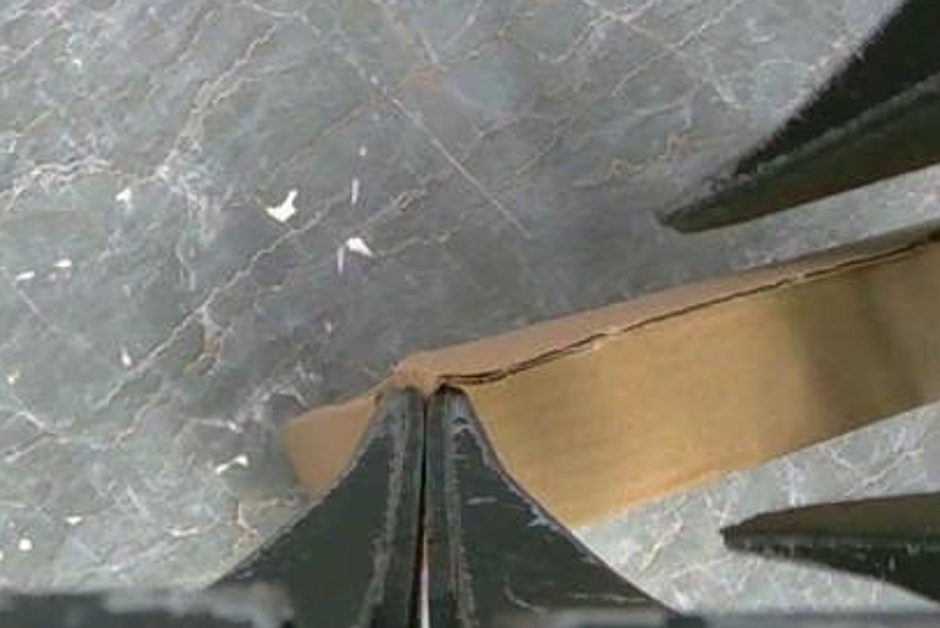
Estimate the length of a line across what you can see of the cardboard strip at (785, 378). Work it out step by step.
Physical size: about 3.3 cm
Endpoints: (758, 272), (803, 447)
Size in the image = sqrt((803 - 758)^2 + (447 - 272)^2) = 181 px
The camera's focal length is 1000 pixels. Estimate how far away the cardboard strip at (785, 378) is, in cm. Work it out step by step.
Distance from the camera = focal length * physical size / size in the image = 1000 * 3.3 / 181 = 18.2 cm
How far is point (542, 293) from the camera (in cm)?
31.7
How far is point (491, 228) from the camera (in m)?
0.318
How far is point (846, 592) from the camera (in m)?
0.320
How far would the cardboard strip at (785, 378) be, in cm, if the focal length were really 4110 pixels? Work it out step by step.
Distance from the camera = focal length * physical size / size in the image = 4110 * 3.3 / 181 = 74.9 cm
